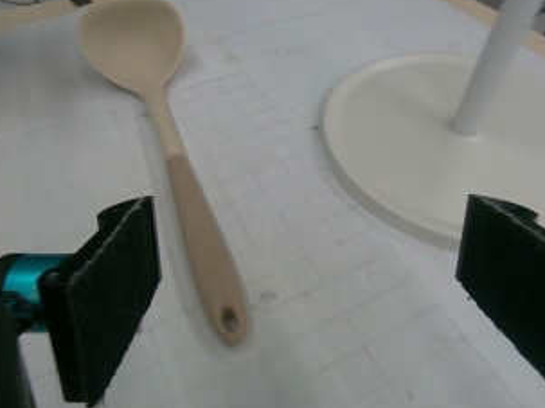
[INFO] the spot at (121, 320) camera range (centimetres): 8.0
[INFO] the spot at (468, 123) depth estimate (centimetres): 27.2
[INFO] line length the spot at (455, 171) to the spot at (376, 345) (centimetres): 13.0
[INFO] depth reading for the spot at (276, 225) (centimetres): 24.4
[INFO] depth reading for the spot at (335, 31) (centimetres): 40.2
